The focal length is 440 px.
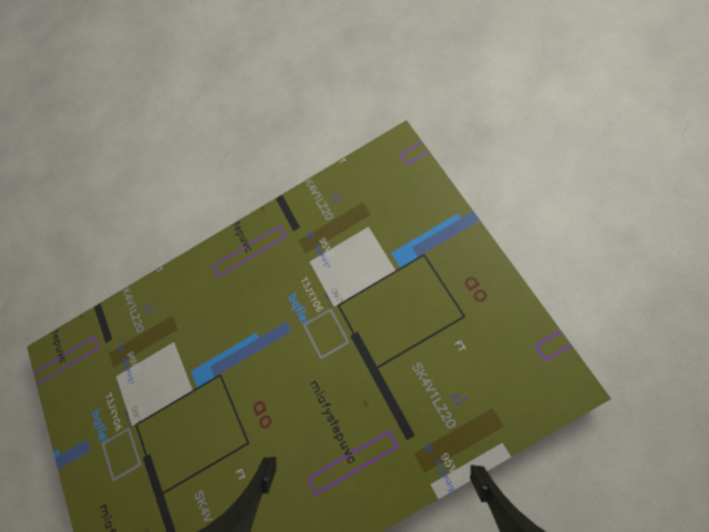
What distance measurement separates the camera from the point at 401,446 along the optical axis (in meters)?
0.19

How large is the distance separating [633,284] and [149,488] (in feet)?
0.81

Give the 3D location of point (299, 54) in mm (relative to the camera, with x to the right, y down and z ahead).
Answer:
(-35, -135, 284)

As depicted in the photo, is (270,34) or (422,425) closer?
(422,425)

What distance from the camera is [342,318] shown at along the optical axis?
21.6 cm

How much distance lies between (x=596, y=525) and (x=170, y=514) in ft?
0.61

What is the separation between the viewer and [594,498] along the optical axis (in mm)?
186

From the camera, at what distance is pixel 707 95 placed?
226mm

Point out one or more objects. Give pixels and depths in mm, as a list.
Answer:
- book (310,361): 212 mm

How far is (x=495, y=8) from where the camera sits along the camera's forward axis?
0.873 ft

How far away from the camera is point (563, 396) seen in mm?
188

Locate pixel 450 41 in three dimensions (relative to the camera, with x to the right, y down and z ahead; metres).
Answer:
(0.057, -0.134, 0.265)

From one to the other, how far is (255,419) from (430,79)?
21.0cm

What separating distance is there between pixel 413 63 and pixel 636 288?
17.3 cm

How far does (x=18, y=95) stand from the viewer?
12.70 inches

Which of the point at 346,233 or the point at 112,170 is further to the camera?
the point at 112,170

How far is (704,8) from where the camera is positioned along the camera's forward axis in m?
0.24

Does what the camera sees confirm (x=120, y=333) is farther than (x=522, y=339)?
Yes
